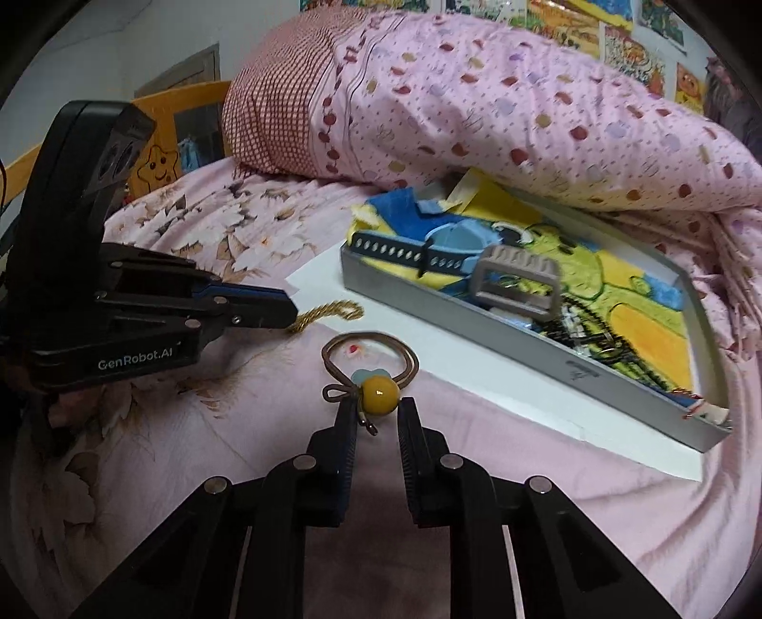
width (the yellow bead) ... 16 mm
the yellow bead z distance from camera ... 126 mm
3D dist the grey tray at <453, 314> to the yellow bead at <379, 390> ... 78 mm
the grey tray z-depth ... 177 mm
